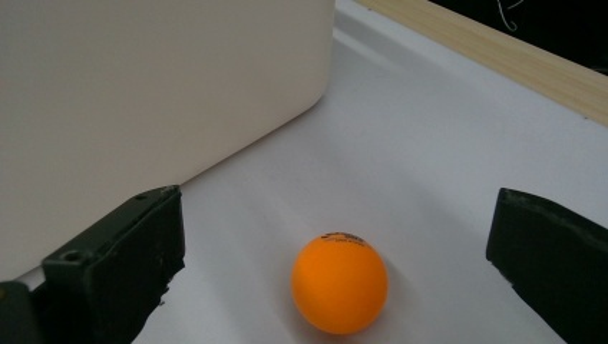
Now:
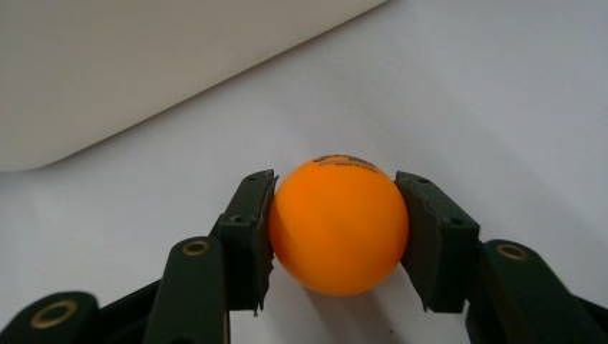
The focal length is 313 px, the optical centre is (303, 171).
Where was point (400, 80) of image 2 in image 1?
[323, 176]
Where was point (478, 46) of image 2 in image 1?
[385, 141]
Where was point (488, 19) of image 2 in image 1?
[392, 118]
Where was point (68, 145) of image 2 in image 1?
[27, 262]
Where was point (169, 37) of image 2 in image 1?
[121, 167]
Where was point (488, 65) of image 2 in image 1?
[393, 157]
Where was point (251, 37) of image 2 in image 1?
[193, 155]
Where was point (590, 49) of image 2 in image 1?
[469, 139]
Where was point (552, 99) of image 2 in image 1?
[444, 183]
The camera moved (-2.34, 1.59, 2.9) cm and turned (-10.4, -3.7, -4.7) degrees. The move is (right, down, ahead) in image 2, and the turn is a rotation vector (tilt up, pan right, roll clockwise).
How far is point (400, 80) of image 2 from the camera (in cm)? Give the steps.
Match in image 1: (323, 176)
Lens distortion: small
With the camera's turn undone = (323, 176) rotated by (10.4, 3.7, 4.7) degrees = (346, 121)
Shift in x = 346 - 400 = -54 px
Pixels from centre = 346 - 303 = 43 px
Depth = (focal length * move right - pixels from centre * move ahead) / shift = (313 * (-2.34) - 43 * 2.9) / (-54) = (-732.42 - 124.7) / (-54) = -857.12 / (-54) = 15.9 cm
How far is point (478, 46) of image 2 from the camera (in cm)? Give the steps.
Match in image 1: (385, 141)
Lens distortion: small
With the camera's turn undone = (385, 141) rotated by (10.4, 3.7, 4.7) degrees = (415, 89)
Shift in x = 415 - 478 = -63 px
Pixels from centre = 415 - 303 = 112 px
Depth = (focal length * move right - pixels from centre * move ahead) / shift = (313 * (-2.34) - 112 * 2.9) / (-63) = (-732.42 - 324.8) / (-63) = -1057.22 / (-63) = 16.8 cm
